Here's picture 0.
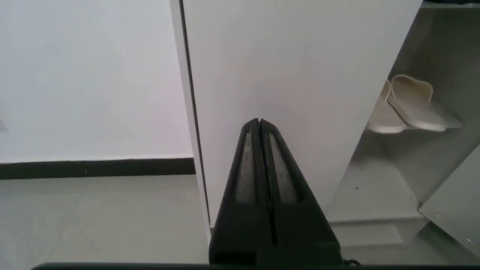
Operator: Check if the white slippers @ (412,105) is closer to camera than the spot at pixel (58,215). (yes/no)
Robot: Yes
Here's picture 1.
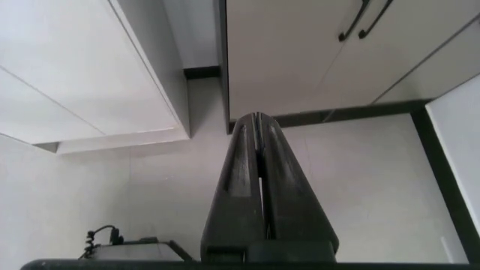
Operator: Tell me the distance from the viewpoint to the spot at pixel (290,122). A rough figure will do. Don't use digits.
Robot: One thousand fifty-five millimetres
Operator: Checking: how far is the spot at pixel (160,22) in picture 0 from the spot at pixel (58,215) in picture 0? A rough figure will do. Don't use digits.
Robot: Five hundred forty-nine millimetres
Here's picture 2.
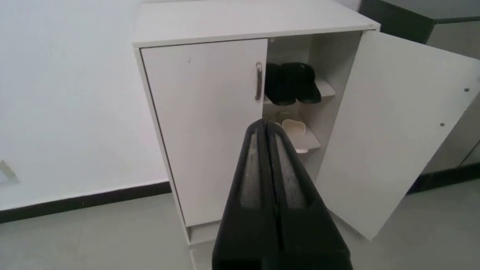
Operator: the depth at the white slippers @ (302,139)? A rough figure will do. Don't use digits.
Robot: Seven hundred ninety-nine millimetres
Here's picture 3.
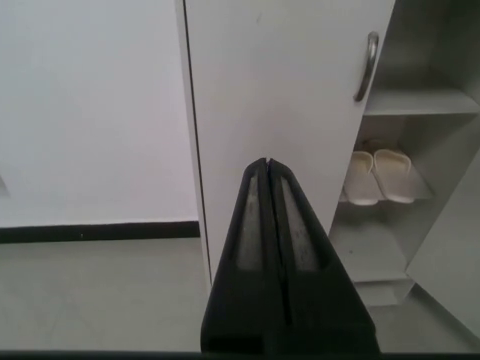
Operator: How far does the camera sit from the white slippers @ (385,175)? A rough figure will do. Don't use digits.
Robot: Six hundred fifty-seven millimetres
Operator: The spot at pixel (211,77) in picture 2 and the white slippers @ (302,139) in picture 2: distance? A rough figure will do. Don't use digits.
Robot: Four hundred twenty-one millimetres
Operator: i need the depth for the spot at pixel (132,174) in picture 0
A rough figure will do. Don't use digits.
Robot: Six hundred ninety-six millimetres
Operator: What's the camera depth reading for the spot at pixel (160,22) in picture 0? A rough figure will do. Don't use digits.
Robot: Four hundred forty-four millimetres
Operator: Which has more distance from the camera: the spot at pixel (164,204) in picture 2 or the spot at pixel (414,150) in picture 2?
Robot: The spot at pixel (164,204) in picture 2
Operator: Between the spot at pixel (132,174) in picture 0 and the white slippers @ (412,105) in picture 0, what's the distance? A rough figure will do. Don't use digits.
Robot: Six hundred eighty-two millimetres
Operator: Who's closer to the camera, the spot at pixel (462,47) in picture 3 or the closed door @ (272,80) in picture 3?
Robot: The closed door @ (272,80) in picture 3
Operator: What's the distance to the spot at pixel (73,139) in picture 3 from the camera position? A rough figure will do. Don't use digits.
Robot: Seven hundred eleven millimetres
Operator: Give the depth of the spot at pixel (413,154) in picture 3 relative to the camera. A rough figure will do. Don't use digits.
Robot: Seven hundred seven millimetres
